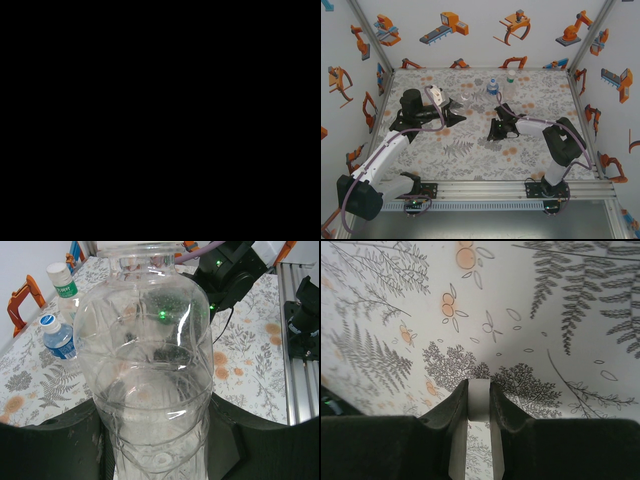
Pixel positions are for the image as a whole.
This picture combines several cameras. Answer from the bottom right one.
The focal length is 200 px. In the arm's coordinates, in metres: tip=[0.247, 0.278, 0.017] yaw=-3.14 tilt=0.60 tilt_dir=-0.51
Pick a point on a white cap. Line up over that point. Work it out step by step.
White cap: at (479, 401)
Where the gripper would land: (482, 380)
Offset right in the image ≈ 0.012 m
Offset up in the image ≈ 0.004 m
Image right, in the arm's axes = (cos(yaw), sin(yaw)) = (cos(-3.14), sin(-3.14)) = (-1.000, -0.002)
Image up, in the arm's axes = (-sin(yaw), cos(yaw)) = (0.002, -1.000)
Move = offset right · image right + offset up · image up = 0.012 · (-1.000, -0.002) + 0.004 · (0.002, -1.000) = (-0.012, -0.004) m
Goal = tip + move = (0.247, 0.278) + (-0.012, -0.004) = (0.235, 0.274) m
Length of the move = √((-0.012)² + (-0.004)²) = 0.013 m
Lined up already (within 0.02 m)? 0.013 < 0.02, so yes
